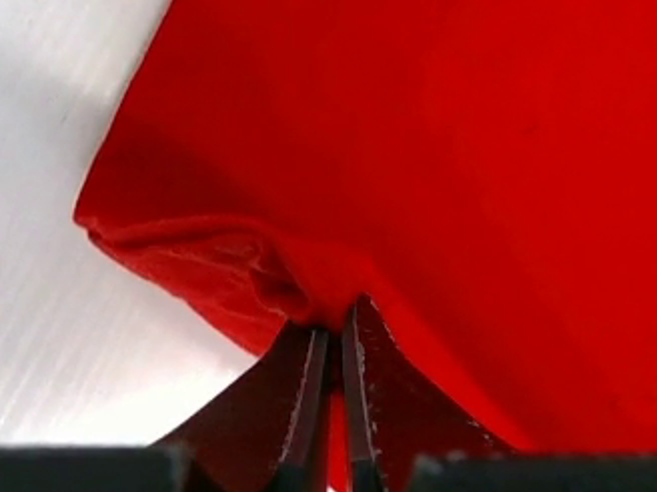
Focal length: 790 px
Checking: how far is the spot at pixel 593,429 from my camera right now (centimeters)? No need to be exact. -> 27 cm.
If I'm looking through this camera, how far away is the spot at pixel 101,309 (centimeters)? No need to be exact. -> 22 cm.
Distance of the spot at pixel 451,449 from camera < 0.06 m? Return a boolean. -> False
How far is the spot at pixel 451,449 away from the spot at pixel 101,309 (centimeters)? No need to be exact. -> 16 cm.
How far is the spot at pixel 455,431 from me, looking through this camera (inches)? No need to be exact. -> 3 in.
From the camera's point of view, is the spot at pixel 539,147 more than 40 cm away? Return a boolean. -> False
